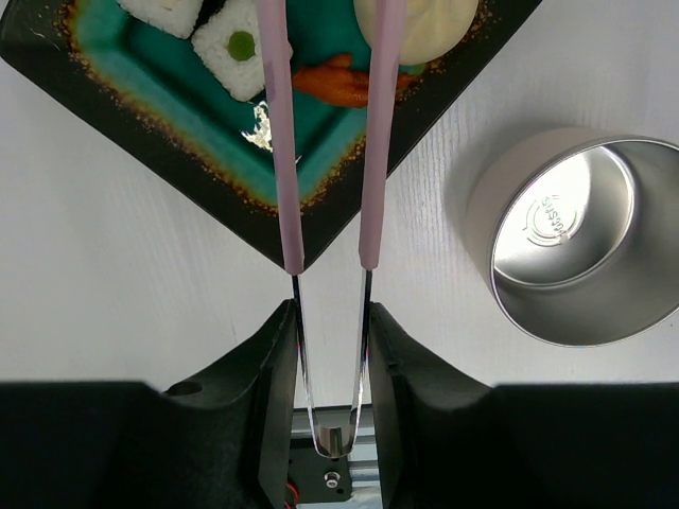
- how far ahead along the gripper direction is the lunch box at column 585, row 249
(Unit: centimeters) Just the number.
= 9.9
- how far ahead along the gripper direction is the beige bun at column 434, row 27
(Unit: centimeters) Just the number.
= 12.1
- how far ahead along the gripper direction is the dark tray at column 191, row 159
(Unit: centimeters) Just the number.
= 11.7
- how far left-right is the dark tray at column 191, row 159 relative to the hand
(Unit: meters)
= left: 0.086
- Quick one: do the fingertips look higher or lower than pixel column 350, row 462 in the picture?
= higher
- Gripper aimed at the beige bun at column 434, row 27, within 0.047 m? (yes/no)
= no
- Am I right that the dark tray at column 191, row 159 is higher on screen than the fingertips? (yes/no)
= yes
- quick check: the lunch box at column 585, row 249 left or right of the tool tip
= right
